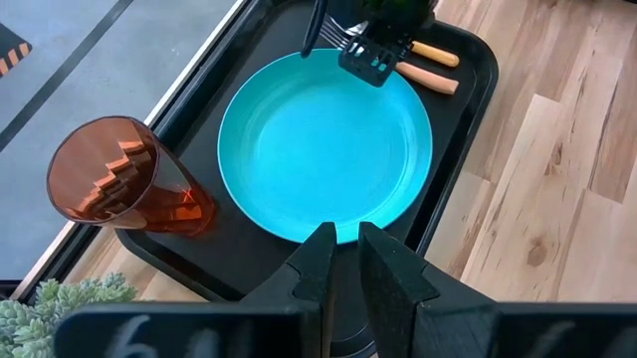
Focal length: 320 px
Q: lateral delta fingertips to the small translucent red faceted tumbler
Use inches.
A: left by 7.8 inches
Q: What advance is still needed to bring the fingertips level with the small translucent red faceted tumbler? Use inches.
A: 7.4 inches
